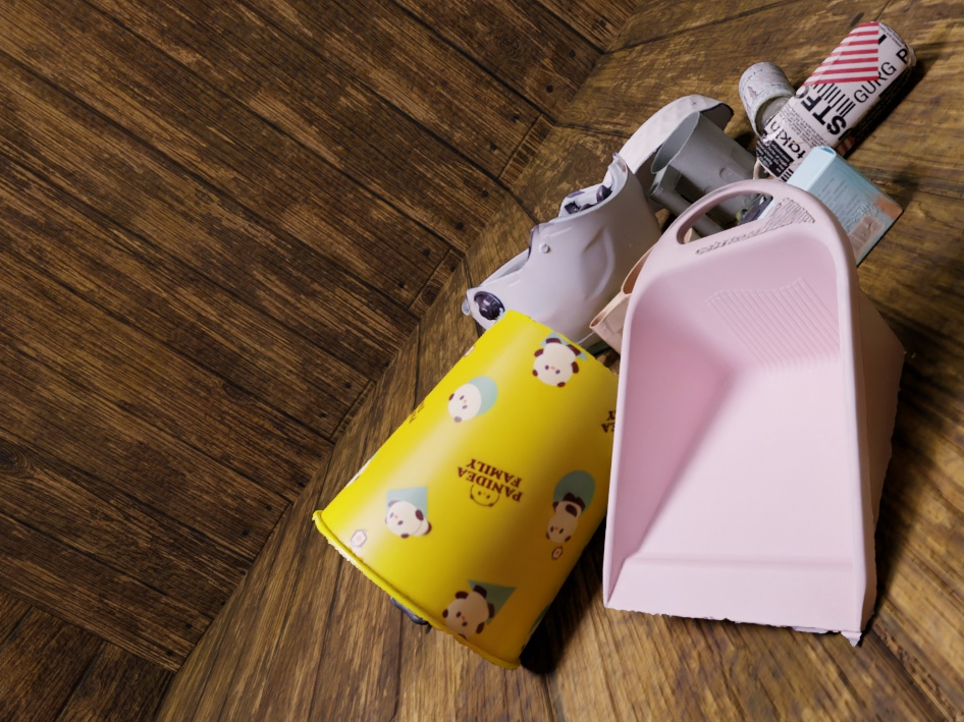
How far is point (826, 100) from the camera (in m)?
0.838
